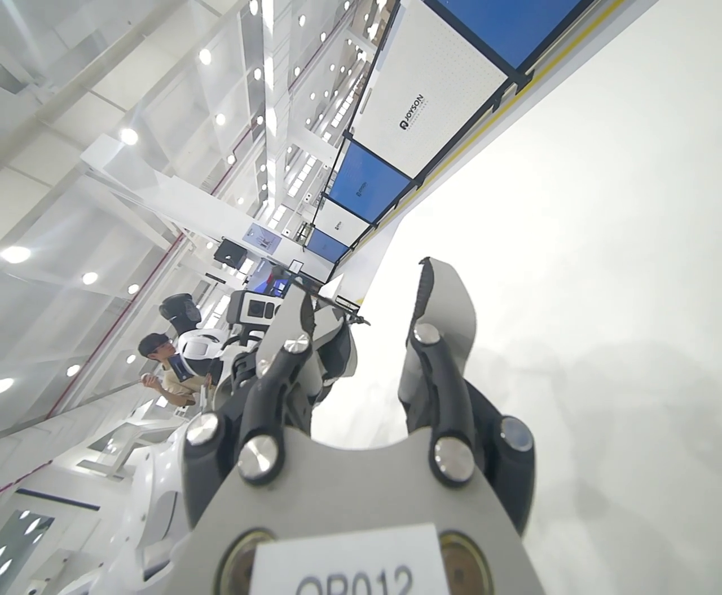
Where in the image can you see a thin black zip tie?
(345, 306)

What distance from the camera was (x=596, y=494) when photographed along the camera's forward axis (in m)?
0.119

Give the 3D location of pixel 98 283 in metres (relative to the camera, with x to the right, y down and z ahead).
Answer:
(-4.899, -0.001, 4.595)

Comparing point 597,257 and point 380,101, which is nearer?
point 597,257

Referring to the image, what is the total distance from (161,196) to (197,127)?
5.798 ft

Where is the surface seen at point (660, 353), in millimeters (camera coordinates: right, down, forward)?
(146, 35, 125)

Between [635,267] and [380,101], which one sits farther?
[380,101]

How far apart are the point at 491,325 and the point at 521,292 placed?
0.038m

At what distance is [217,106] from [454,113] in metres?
5.048

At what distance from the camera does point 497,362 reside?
206mm

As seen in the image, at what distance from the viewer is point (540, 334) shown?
18.6 cm

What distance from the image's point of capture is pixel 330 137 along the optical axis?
6201mm

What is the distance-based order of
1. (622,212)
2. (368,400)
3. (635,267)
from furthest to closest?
(368,400), (622,212), (635,267)

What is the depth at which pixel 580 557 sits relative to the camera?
11.3cm

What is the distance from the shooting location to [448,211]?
444 mm

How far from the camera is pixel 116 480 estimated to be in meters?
4.427

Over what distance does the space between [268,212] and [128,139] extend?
2.852 m

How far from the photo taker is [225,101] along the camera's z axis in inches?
206.45
